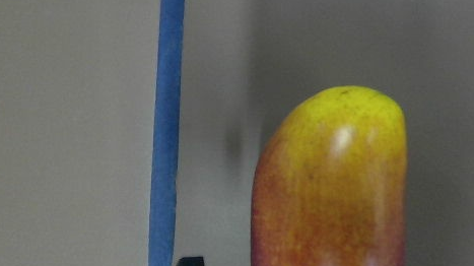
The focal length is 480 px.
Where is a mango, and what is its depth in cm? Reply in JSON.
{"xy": [328, 222], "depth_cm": 15.6}
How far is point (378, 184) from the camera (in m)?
0.158
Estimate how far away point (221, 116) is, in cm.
21.8
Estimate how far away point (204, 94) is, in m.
0.217
